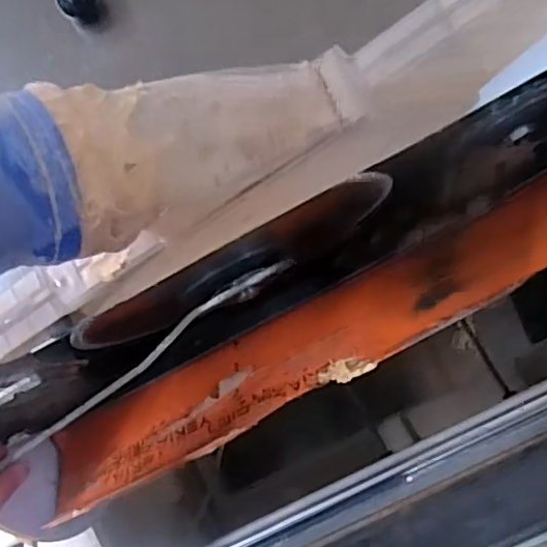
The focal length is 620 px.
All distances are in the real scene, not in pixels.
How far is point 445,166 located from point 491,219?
139mm

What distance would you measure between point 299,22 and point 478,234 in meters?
0.277

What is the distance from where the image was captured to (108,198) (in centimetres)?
20.6

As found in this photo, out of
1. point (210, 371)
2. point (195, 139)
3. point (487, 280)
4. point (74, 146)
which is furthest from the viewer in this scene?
point (210, 371)

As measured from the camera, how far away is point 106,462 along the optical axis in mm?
618

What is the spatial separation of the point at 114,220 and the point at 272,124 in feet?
0.260

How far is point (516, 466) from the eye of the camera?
505mm

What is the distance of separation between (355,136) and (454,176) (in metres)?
0.491

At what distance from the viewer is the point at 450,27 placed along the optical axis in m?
0.260

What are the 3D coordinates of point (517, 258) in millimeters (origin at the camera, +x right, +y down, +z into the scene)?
(225, -11, 580)

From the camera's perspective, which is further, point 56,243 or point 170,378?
point 170,378

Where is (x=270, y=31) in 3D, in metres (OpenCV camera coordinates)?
(-0.002, -0.167, 0.471)

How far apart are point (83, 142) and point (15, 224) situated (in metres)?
0.033

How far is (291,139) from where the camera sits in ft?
0.855

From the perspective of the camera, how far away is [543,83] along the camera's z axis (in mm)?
465

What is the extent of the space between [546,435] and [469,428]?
0.207ft

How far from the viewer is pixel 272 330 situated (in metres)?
0.676

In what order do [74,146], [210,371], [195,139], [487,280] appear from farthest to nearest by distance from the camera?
[210,371] → [487,280] → [195,139] → [74,146]

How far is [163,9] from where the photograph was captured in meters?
0.490

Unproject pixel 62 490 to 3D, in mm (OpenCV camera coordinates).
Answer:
(-221, 228, 626)

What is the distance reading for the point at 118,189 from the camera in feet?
0.683

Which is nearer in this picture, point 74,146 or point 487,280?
point 74,146
